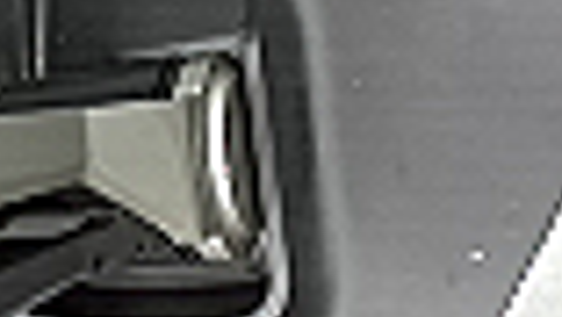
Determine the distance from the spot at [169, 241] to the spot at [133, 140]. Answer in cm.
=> The Euclidean distance from the spot at [169, 241] to the spot at [133, 140] measures 5.6 cm.
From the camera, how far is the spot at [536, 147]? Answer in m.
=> Along the camera's viewing axis, the spot at [536, 147] is 0.380 m out.
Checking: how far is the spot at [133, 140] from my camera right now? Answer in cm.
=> The z-distance from the camera to the spot at [133, 140] is 29.5 cm.
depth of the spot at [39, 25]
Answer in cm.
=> The range from the camera to the spot at [39, 25] is 46.8 cm.
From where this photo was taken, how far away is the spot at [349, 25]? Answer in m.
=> The camera is separated from the spot at [349, 25] by 0.395 m.
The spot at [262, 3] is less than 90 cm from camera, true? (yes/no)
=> yes
